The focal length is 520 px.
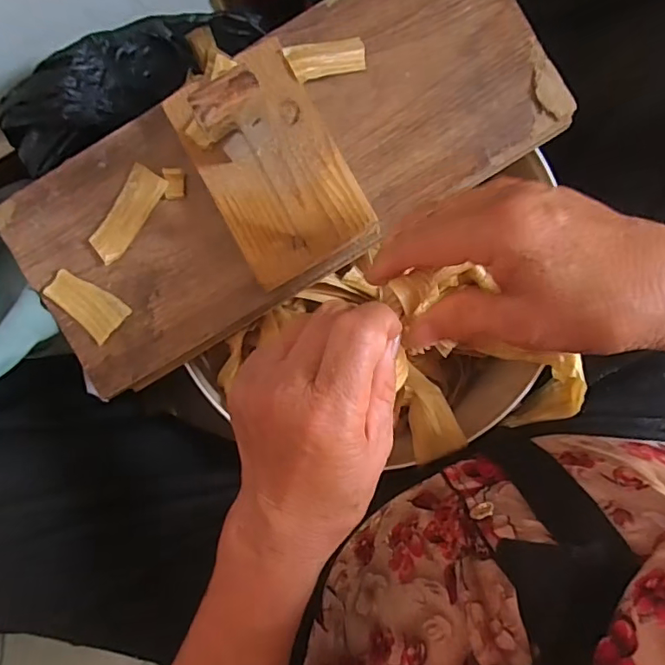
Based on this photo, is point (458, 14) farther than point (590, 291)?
Yes

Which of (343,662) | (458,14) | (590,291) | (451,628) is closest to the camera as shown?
(590,291)

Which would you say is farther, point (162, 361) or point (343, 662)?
point (162, 361)

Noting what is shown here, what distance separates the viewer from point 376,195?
1.189 ft

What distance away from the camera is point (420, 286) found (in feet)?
0.827

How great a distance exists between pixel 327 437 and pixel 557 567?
12.5 cm

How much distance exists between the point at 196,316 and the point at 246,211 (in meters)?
0.083

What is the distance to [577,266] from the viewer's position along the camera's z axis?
0.206 meters

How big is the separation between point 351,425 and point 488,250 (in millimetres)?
93

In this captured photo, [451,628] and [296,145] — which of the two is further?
[296,145]

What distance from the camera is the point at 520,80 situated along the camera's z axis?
1.184ft

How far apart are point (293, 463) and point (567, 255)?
141 mm

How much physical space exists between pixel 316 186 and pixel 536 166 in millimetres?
169

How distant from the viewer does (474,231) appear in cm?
21.9

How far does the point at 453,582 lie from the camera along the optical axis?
0.277 meters

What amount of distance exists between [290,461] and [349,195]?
0.194 metres

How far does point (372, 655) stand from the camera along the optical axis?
0.978ft

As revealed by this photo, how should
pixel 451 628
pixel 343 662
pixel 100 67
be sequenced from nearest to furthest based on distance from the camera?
pixel 451 628
pixel 343 662
pixel 100 67

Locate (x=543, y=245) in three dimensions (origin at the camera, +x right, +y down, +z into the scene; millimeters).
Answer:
(85, -35, 208)

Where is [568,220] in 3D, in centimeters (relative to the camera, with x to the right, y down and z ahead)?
(9.5, -4.5, 21.0)

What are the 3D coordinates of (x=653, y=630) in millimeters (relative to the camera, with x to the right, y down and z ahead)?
(122, 113, 197)

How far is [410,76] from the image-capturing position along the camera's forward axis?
1.182 ft

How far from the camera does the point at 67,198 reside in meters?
0.369
